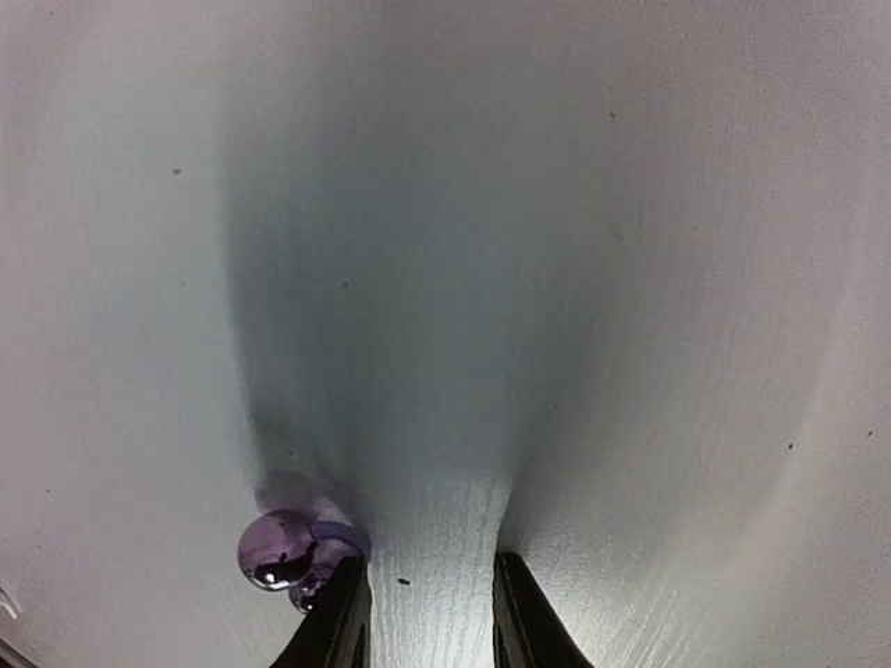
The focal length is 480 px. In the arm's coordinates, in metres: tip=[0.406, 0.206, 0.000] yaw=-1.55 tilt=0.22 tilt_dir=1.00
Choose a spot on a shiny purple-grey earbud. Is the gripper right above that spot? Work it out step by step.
Shiny purple-grey earbud: at (286, 550)
Spot straight below the gripper: (435, 567)
Error right in the image ≈ -0.029 m
Error up in the image ≈ 0.011 m
Image right, in the arm's axes = (cos(yaw), sin(yaw)) = (cos(-1.55), sin(-1.55)) = (0.021, -1.000)
Image up, in the arm's axes = (-sin(yaw), cos(yaw)) = (1.000, 0.021)
Move = error right × image right + error up × image up = -0.029 × (0.021, -1.000) + 0.011 × (1.000, 0.021) = (0.010, 0.029) m
New position = tip + move = (0.406, 0.206) + (0.010, 0.029) = (0.416, 0.235) m
Distance to move = √(0.010² + 0.029²) = 0.031 m
Lined up (within 0.02 m)? 0.031 ≥ 0.02, so no
